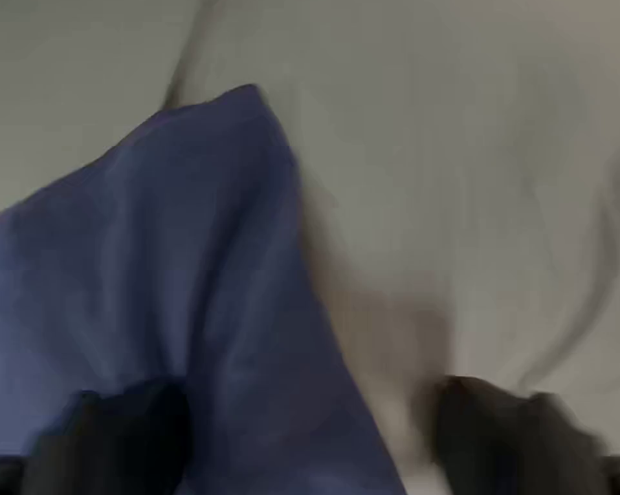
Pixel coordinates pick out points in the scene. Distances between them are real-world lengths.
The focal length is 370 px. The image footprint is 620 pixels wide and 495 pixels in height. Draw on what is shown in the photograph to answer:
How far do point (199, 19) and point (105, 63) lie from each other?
45mm

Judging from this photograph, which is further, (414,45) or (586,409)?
(414,45)

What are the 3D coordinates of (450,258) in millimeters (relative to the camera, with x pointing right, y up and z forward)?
(41, -4, 103)

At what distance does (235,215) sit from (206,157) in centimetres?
2.2

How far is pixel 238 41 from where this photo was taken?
12.9 centimetres

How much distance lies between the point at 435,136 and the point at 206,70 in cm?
8.8

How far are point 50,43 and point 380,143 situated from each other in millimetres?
176

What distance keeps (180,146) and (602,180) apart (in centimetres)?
15.5

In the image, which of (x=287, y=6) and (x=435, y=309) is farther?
(x=287, y=6)

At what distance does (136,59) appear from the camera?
0.425ft

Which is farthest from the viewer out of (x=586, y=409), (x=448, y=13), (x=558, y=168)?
(x=448, y=13)

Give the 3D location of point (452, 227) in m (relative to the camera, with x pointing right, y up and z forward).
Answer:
(0.043, 0.006, 0.105)

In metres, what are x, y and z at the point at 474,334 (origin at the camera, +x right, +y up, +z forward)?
(0.047, -0.025, 0.097)

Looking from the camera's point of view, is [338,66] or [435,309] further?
[338,66]

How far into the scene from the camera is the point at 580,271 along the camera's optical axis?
0.329 ft

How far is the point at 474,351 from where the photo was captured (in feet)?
0.315

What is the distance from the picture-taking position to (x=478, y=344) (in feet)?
0.316

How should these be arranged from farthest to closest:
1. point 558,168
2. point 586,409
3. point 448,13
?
point 448,13 → point 558,168 → point 586,409

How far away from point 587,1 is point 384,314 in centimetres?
21.6

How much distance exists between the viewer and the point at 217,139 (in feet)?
0.380

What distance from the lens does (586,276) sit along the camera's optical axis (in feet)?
0.327

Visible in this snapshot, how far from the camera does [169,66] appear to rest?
127 mm

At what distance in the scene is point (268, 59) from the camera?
125 millimetres
